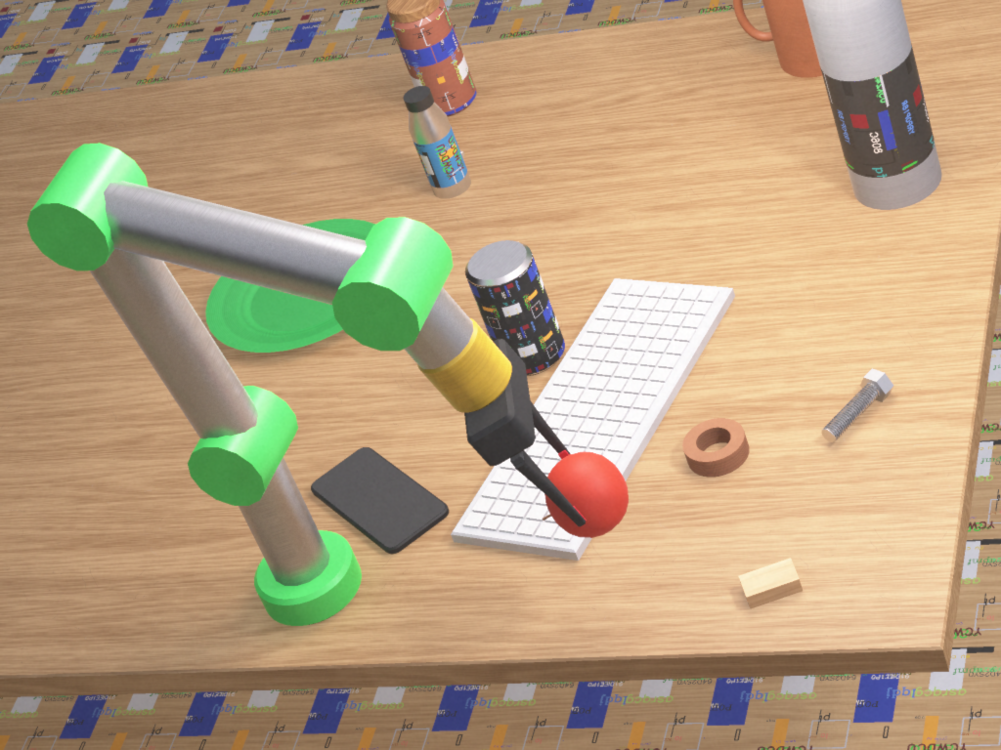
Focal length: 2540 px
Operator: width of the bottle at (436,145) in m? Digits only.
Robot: 0.04
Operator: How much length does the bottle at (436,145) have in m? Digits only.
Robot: 0.13
